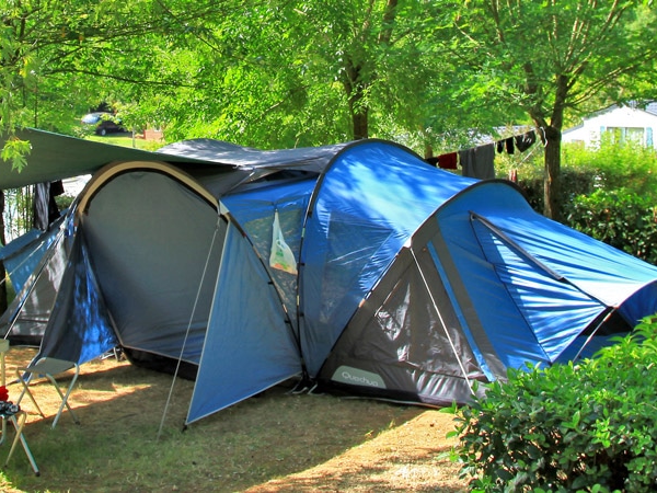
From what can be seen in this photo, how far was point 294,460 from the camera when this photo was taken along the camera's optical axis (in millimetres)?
5450

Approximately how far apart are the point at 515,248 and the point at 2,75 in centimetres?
323

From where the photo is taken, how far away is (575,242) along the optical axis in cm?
688

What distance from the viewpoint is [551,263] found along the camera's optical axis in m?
6.56

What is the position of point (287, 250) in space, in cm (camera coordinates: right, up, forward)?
(-25, -2, 630)

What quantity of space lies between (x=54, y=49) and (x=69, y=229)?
181 cm

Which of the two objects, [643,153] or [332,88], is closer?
[332,88]

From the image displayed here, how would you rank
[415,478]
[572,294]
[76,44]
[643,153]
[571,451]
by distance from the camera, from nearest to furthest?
[571,451] → [415,478] → [572,294] → [76,44] → [643,153]

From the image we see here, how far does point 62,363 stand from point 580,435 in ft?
12.6

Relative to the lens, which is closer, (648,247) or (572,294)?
(572,294)

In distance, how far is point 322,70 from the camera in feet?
31.5

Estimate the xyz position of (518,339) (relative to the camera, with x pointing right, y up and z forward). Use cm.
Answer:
(112, -55, 637)

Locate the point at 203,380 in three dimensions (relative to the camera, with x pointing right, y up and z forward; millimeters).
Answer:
(-728, -776, 6069)

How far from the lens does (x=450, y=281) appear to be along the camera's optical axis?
251 inches

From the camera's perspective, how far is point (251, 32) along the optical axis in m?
9.62

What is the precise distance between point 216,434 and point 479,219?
2.17 meters

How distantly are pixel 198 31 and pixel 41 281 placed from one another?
8.37ft

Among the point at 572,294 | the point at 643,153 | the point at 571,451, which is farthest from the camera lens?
the point at 643,153

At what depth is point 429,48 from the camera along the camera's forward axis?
916 cm

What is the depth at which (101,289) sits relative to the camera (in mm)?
7742

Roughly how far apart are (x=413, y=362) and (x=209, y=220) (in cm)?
164

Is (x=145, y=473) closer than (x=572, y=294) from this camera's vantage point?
Yes

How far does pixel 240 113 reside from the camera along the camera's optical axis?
10.2 m
